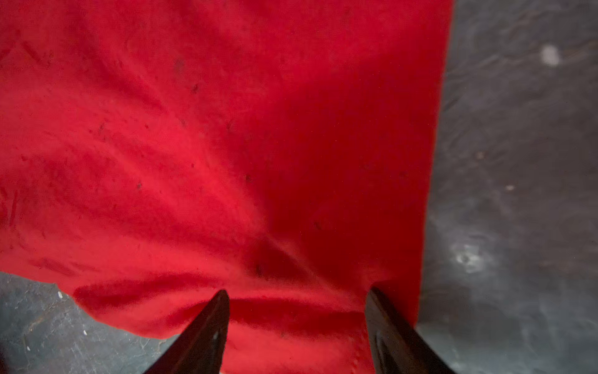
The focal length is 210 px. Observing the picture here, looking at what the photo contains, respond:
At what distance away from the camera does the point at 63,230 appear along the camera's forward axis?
0.15 metres

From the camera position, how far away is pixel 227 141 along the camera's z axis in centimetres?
9.7

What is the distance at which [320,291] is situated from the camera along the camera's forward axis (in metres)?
0.10

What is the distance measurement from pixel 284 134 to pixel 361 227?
0.168 feet

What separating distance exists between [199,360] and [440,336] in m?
0.10

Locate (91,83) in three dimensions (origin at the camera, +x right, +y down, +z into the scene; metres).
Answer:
(-0.110, -0.051, 0.108)

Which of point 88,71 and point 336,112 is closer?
point 336,112

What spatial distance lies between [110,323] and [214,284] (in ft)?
0.41

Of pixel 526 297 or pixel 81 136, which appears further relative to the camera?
pixel 81 136

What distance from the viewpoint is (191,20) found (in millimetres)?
87

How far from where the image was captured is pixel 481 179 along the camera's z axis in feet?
0.26

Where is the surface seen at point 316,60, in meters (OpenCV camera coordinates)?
(0.007, -0.046, 0.081)

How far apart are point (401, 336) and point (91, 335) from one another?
0.28 metres

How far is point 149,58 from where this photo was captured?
9.6 cm

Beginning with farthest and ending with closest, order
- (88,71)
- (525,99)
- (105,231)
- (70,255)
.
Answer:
(70,255)
(105,231)
(88,71)
(525,99)

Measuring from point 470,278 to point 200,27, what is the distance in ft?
0.48

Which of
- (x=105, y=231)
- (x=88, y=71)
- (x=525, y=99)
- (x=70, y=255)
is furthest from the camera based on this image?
(x=70, y=255)

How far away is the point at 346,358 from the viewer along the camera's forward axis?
107mm

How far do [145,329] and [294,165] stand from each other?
0.17 metres

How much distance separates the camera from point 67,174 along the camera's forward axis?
136 mm

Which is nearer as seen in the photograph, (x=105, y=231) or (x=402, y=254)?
(x=402, y=254)

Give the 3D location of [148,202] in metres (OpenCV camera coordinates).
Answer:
(-0.087, 0.008, 0.120)

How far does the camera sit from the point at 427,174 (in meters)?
0.08
